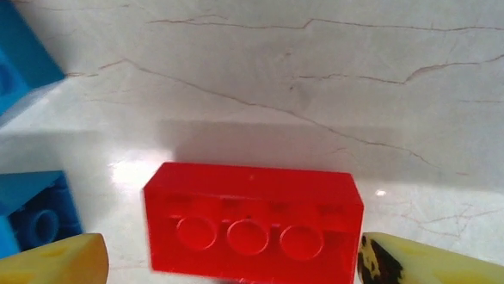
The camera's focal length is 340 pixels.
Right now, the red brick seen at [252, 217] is 1 centimeter from the gripper tips.
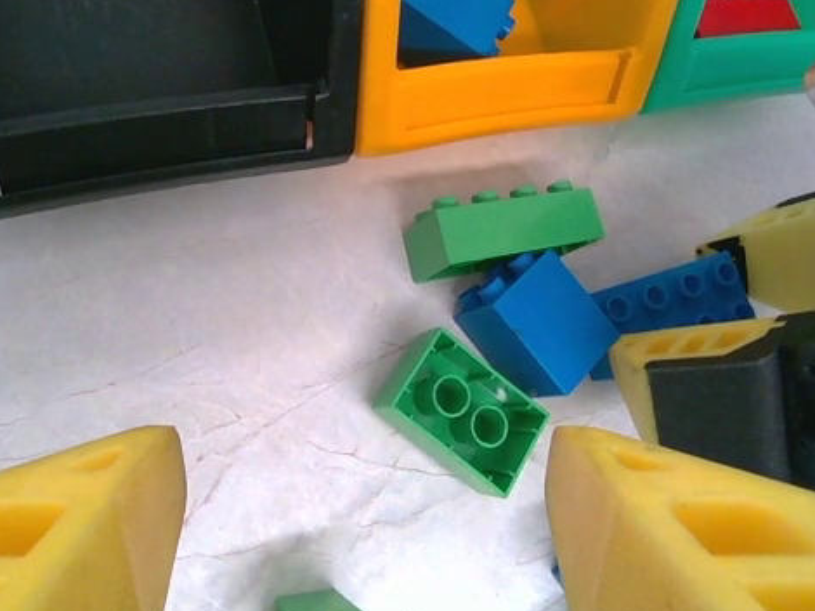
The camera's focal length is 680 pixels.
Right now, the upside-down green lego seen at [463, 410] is 13 centimeters from the gripper tips.
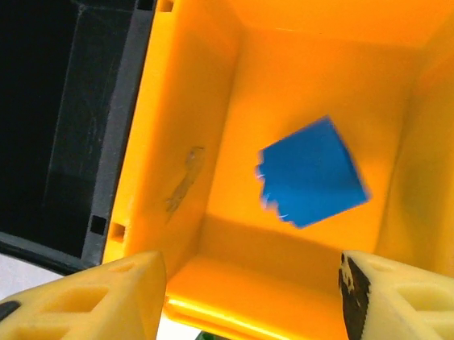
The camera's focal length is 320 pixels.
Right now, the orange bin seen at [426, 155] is 8 centimeters from the gripper tips.
